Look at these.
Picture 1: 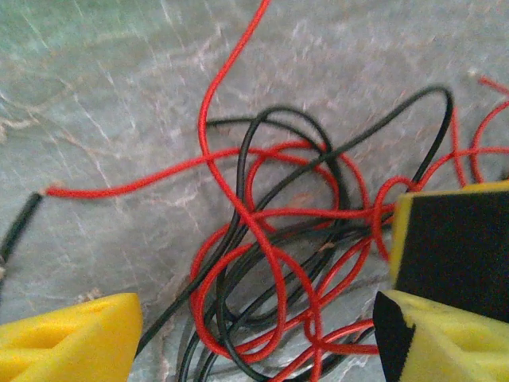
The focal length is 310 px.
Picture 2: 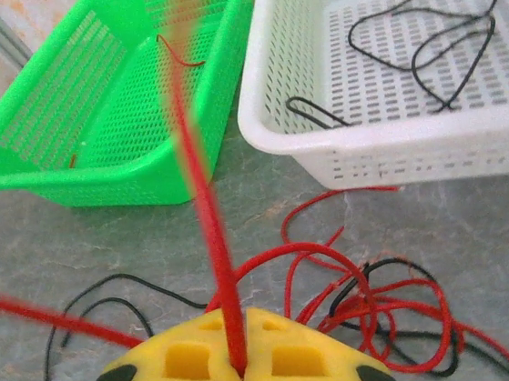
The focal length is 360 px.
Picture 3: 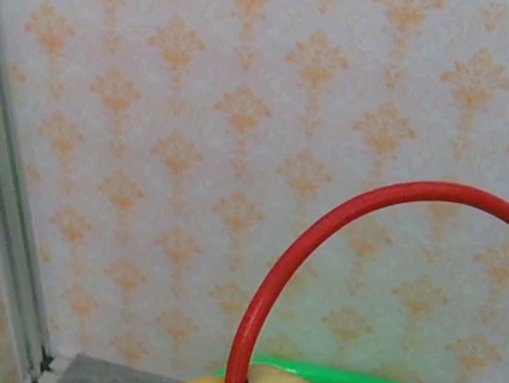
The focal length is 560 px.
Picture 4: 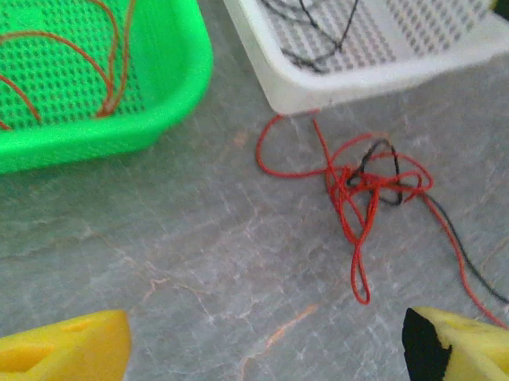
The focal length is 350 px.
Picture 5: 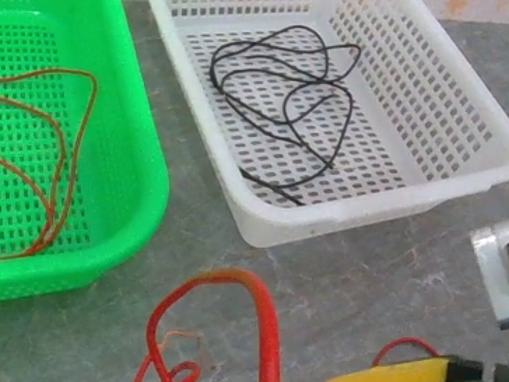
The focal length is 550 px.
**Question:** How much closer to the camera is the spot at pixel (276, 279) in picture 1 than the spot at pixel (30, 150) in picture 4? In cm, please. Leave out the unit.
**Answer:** 7.4

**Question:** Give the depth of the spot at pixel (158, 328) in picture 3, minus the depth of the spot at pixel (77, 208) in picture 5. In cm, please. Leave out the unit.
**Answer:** 30.7

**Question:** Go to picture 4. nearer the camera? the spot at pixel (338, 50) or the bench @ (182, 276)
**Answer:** bench @ (182, 276)

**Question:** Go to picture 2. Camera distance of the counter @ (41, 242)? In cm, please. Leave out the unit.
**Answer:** 37.9

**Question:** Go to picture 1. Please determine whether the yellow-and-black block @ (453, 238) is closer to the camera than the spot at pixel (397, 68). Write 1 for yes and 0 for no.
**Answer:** 1

